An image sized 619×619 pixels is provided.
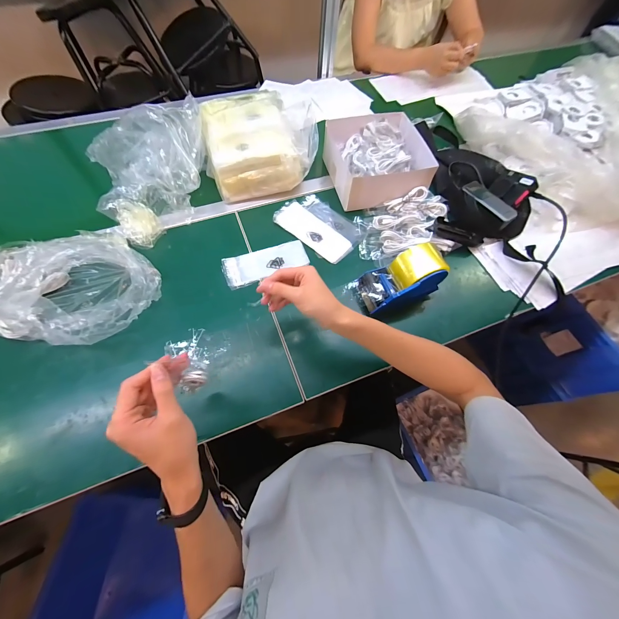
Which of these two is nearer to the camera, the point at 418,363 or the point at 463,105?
the point at 418,363

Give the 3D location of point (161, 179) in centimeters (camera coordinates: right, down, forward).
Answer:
(-31.2, -27.2, 56.4)

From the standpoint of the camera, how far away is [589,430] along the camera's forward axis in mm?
1304

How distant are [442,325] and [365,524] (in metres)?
0.367

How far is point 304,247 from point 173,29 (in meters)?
1.420

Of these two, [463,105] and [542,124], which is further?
[463,105]

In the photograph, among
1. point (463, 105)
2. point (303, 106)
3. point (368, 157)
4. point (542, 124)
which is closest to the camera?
point (303, 106)

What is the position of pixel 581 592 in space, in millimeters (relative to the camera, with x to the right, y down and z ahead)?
(184, 191, 181)

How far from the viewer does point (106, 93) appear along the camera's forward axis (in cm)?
121.3

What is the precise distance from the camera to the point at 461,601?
0.619 feet

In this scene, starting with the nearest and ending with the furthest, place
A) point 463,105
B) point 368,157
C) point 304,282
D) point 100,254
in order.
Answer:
1. point 304,282
2. point 100,254
3. point 368,157
4. point 463,105

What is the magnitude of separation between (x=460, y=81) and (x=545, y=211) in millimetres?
656

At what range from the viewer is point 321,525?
305mm

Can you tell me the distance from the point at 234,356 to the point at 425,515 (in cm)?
34.9

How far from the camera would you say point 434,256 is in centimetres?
46.6

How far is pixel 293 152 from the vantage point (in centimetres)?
56.3

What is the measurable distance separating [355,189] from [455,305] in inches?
12.71

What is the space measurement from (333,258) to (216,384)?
0.337 metres

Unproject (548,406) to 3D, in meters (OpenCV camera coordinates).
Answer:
(1.232, 0.498, 1.380)

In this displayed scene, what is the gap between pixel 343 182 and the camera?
0.605 meters

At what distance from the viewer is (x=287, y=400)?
450 millimetres

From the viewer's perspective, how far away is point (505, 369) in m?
1.214

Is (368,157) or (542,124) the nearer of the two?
(368,157)
